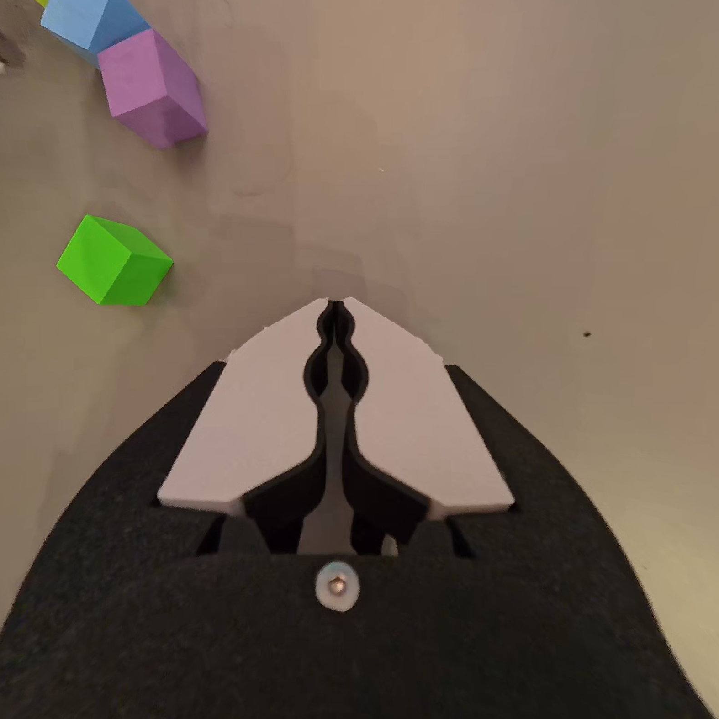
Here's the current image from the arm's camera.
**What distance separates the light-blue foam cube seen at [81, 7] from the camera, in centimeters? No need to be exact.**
12 centimeters

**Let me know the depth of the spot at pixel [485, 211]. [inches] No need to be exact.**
5 inches

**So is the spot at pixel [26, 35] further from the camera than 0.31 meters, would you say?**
No

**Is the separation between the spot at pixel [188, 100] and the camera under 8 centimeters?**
No

